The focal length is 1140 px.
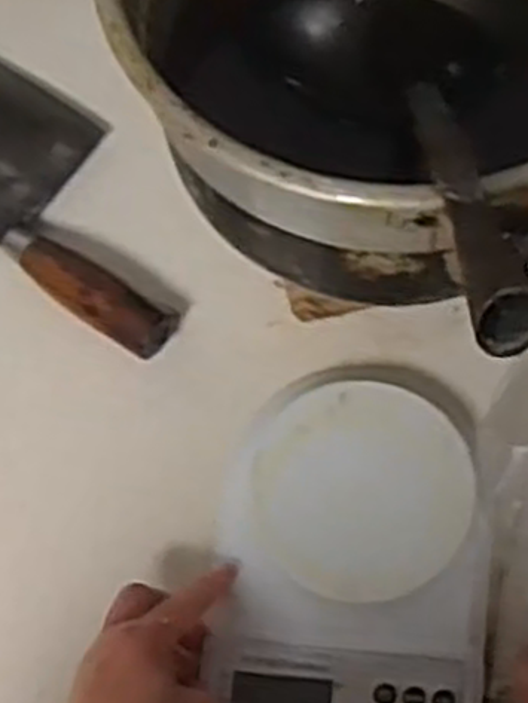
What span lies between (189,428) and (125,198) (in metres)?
0.15

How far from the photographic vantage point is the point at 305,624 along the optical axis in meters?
0.57

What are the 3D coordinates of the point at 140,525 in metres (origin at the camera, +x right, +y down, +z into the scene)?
(-0.068, 0.096, 0.621)

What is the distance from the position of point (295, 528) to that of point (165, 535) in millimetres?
78

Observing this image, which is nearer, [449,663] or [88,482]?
[449,663]

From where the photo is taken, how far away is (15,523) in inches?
24.62

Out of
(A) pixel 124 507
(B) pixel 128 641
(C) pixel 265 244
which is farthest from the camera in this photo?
(A) pixel 124 507

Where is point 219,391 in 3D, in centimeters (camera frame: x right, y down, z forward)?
(-2.5, 2.3, 63.5)

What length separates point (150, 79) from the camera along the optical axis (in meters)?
0.50

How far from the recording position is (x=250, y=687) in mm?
567

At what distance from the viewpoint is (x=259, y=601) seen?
22.85 inches

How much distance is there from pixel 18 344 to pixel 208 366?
0.357 feet

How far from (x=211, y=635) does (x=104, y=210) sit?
25.8 centimetres

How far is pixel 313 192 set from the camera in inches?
18.65

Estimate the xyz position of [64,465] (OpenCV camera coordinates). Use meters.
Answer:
(-0.111, 0.065, 0.633)

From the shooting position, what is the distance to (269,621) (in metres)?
0.57

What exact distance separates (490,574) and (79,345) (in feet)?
0.85

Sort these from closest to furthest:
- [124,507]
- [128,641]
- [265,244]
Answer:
1. [128,641]
2. [265,244]
3. [124,507]

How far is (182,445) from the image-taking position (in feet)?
2.07

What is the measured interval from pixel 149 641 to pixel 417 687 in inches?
5.83

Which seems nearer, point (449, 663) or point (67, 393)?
point (449, 663)

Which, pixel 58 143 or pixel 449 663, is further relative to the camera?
pixel 58 143

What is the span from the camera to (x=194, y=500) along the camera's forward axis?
24.54 inches
